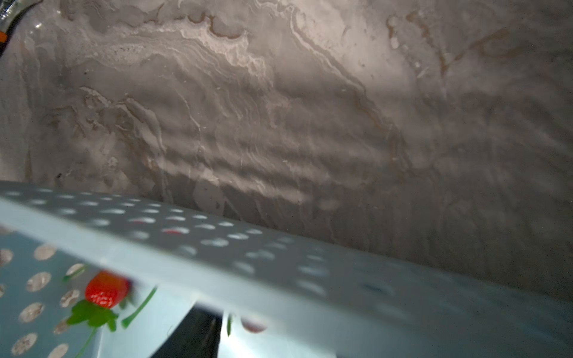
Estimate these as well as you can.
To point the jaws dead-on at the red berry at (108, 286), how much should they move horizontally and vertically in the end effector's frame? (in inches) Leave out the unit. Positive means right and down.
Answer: (-4.1, 0.8)
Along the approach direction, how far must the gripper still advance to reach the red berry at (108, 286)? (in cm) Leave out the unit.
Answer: 1.7
